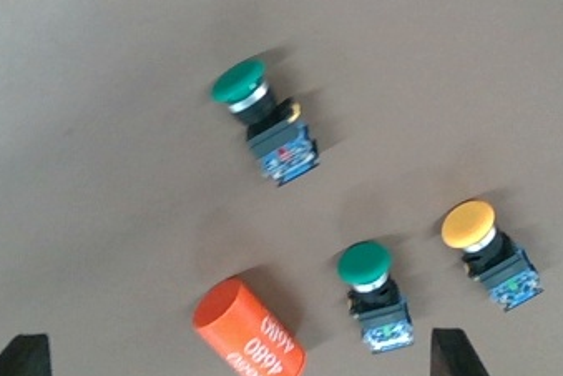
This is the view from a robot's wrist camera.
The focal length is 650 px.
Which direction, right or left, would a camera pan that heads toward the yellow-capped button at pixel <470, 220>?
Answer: right
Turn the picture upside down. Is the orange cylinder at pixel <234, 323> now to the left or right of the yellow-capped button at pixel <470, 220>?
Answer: right
